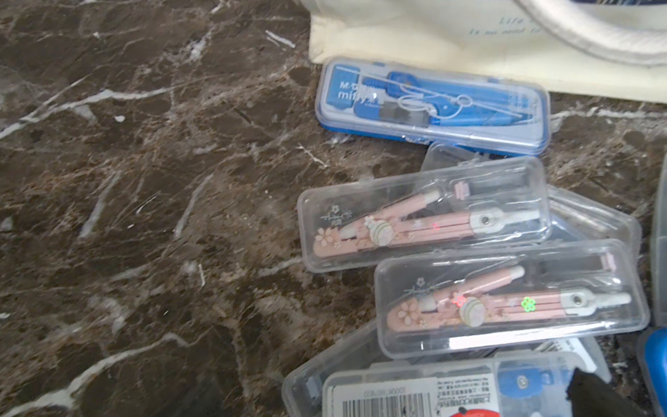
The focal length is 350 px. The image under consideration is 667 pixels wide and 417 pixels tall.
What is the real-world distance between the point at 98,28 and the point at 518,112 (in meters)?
0.30

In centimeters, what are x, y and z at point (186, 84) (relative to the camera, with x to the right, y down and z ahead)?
(-9.9, -8.1, 26.2)

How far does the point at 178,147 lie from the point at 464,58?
0.20 m

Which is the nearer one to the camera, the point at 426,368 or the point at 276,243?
the point at 426,368

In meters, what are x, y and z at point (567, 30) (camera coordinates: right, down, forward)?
(0.078, -0.056, 0.103)

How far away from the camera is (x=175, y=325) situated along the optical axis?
0.21 metres

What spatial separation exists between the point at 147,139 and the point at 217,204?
0.216 feet

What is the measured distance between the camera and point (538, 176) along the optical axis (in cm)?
17.4

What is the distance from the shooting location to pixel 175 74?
0.27m

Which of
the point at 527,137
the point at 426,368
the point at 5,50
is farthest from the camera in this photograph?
the point at 5,50

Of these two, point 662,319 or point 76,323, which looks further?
point 76,323

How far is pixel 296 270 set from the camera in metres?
0.21

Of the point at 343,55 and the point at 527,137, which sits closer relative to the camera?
the point at 527,137

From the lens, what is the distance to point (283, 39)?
0.27m

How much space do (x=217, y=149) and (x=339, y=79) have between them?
91mm

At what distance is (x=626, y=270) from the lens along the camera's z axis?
16.2 cm

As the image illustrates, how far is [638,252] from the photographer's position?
0.634 ft

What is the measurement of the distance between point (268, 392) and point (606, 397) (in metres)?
0.17

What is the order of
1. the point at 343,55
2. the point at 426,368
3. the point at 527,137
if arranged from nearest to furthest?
the point at 426,368
the point at 527,137
the point at 343,55

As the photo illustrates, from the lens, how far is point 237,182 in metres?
0.24

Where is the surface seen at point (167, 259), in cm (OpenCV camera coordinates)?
(-9.3, 2.7, 22.5)

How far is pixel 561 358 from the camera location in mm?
156

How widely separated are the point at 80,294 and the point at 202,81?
142mm
